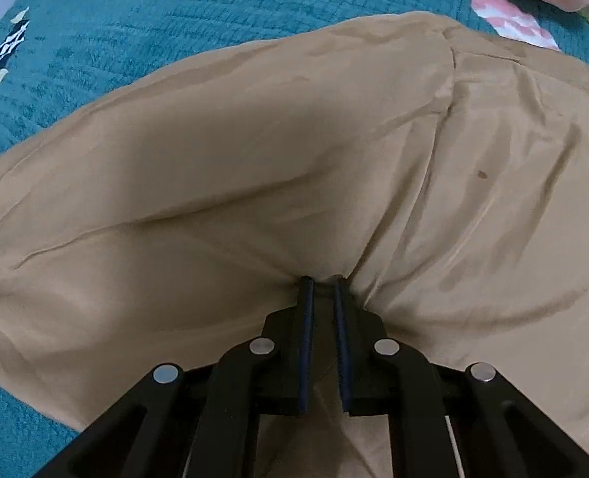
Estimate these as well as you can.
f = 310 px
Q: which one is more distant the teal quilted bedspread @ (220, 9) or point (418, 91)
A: the teal quilted bedspread @ (220, 9)
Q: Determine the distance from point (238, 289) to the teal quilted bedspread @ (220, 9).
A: 16.6 cm
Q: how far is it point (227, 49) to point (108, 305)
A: 11.6 cm
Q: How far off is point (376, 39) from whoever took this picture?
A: 10.1 cm
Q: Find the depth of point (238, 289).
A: 10.8 cm
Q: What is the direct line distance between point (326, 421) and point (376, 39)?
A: 14.3 cm
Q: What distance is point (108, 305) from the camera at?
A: 11.0 cm
